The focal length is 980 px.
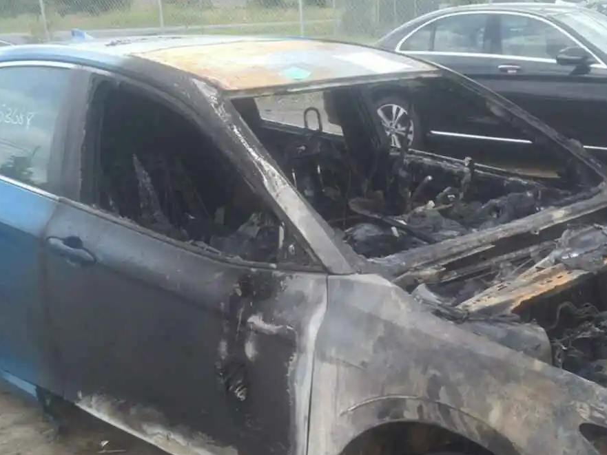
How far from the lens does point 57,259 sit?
3744 mm

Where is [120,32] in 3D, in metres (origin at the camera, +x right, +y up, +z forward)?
(-3.32, 3.53, 18.76)

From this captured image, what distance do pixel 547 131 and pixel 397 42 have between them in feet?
19.4

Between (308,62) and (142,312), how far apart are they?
126 cm

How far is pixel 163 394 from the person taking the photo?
352 cm

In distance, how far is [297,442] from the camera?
3.13m

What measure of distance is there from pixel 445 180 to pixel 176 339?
66.9 inches

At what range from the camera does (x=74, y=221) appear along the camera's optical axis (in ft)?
12.2

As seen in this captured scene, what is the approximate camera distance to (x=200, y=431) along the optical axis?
344 centimetres

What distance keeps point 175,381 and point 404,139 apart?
2.28 m

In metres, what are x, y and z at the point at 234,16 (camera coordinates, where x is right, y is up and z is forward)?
(-1.27, 3.97, 19.20)

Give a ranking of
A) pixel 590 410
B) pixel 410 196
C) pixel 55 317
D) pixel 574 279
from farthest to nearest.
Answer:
pixel 410 196
pixel 55 317
pixel 574 279
pixel 590 410

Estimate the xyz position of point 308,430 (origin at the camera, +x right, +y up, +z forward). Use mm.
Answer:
(15, -646, 3087)

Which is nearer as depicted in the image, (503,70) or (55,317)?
(55,317)

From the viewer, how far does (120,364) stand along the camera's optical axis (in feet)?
12.0

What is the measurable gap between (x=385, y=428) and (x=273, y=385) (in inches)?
15.7

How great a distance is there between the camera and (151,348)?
351cm

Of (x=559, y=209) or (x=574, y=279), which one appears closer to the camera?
(x=574, y=279)

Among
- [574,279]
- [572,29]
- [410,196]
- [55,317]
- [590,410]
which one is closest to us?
[590,410]

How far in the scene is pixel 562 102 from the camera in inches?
358

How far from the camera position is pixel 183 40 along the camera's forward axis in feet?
14.1

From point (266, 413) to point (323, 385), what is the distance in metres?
0.28

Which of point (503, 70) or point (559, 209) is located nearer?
point (559, 209)
